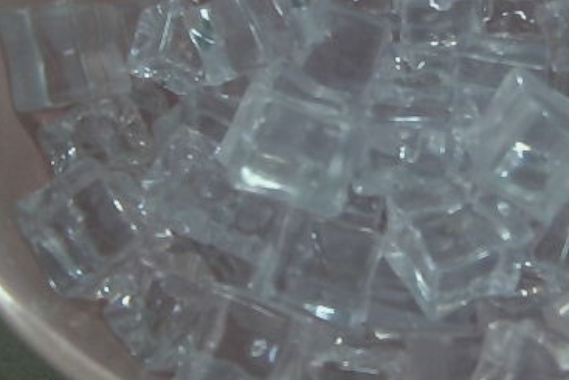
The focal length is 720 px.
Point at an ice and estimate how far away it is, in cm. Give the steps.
Location: (64, 45)
Endpoints: (6, 63), (127, 41)
Size in the image = √((127 − 6)² + (63 − 41)²) = 123 px
Physical size ≈ 3.2 cm
Distance from the camera = focal length × physical size ÷ size in the image = 720 × 3.2 ÷ 123 = 18.7 cm
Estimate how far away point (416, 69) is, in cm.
18.9
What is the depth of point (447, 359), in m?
0.143
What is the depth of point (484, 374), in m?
0.136
